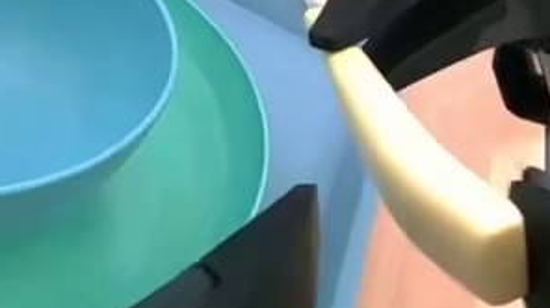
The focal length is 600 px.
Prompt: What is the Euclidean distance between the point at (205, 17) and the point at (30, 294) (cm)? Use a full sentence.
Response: A straight line from the point at (205, 17) to the point at (30, 294) would be 17.0 cm long.

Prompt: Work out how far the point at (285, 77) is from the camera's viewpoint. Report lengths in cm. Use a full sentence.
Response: Along the camera's viewing axis, the point at (285, 77) is 39.9 cm out.

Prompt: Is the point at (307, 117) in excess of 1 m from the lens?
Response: no

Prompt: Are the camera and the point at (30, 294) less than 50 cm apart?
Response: yes

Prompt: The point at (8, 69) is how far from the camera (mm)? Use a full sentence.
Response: The camera sees the point at (8, 69) at a depth of 285 mm.

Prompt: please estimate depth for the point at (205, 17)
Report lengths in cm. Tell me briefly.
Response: The depth of the point at (205, 17) is 34.2 cm.

